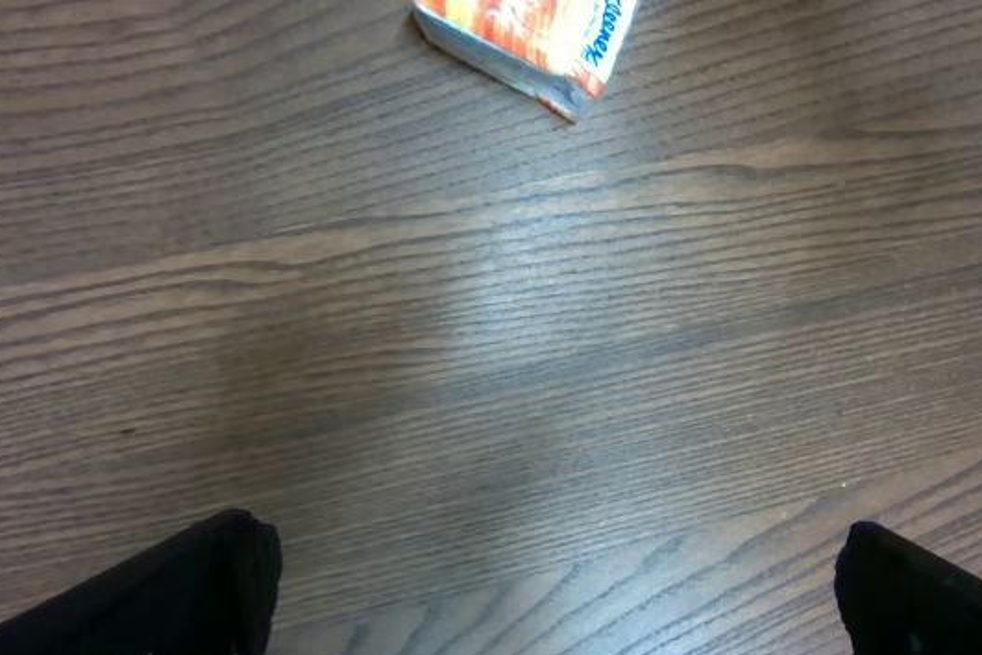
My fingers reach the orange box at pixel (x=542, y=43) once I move 0.00 metres left, 0.07 metres up and 0.17 metres forward.
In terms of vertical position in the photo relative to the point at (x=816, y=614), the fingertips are further up.
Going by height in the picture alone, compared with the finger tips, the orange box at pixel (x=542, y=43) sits higher.
